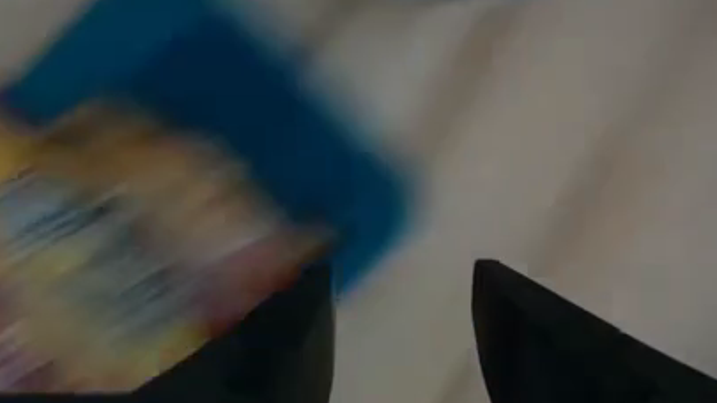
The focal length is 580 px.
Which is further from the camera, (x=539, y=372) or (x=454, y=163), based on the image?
(x=454, y=163)

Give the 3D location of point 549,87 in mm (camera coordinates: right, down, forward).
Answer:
(87, -52, 260)

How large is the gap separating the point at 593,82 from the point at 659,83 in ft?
0.109

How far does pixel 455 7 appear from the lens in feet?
0.812

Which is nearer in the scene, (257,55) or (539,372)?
(539,372)

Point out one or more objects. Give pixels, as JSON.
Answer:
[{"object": "red-yellow packet", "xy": [57, 257]}]

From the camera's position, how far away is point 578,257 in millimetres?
276

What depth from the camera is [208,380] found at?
0.205ft

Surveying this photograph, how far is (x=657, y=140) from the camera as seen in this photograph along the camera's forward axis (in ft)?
0.889

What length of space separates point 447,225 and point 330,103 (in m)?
0.077

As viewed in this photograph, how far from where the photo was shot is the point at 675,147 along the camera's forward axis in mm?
273

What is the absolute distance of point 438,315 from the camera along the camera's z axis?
0.271m

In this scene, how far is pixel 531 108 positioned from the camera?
0.260 metres

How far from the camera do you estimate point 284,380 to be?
0.206 feet

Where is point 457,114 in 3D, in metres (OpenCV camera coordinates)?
(0.044, -0.039, 0.256)

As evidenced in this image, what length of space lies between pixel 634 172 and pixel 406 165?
0.112 metres

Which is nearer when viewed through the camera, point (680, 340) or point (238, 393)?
point (238, 393)

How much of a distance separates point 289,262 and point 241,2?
4.41 inches
